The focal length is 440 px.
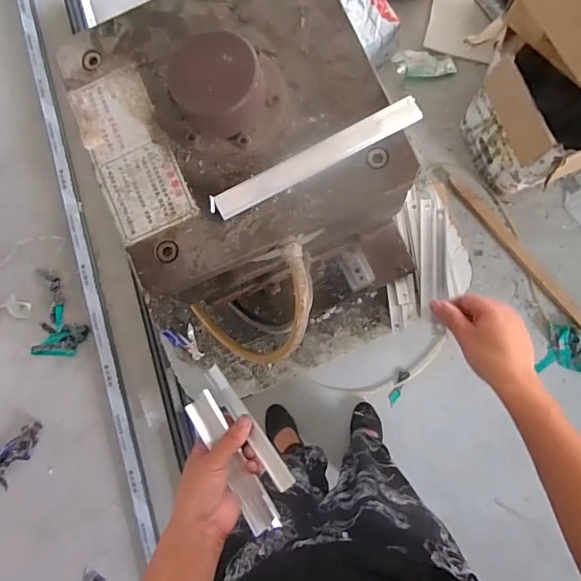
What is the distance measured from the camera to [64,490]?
57.52 inches

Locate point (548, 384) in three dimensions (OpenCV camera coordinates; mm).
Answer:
(824, 302, 1383)

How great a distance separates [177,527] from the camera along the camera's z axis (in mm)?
423

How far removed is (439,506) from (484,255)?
0.835 meters

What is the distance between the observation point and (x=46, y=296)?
1.578 meters

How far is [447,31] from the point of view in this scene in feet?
5.082

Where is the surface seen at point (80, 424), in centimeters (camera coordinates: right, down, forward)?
(-70.4, 45.5, 149.4)

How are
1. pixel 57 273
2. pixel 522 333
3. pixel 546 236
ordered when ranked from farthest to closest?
pixel 57 273 > pixel 546 236 > pixel 522 333

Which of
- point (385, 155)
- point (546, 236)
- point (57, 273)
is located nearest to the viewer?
point (385, 155)

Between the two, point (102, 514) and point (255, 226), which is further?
point (102, 514)

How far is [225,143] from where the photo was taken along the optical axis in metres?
0.331

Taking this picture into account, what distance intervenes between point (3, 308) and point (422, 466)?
152.3 centimetres

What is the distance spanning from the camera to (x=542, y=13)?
99.0cm

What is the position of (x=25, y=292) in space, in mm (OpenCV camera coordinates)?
(-923, 10, 1577)

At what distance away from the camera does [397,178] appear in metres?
0.323

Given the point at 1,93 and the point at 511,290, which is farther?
the point at 1,93

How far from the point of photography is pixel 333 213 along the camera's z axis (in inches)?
13.00

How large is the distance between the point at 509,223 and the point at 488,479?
82.5 cm

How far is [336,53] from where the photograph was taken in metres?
0.343

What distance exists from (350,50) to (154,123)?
0.523 feet

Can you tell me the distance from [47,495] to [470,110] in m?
1.866

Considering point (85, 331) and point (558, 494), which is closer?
point (558, 494)

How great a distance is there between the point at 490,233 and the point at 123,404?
132.6 centimetres
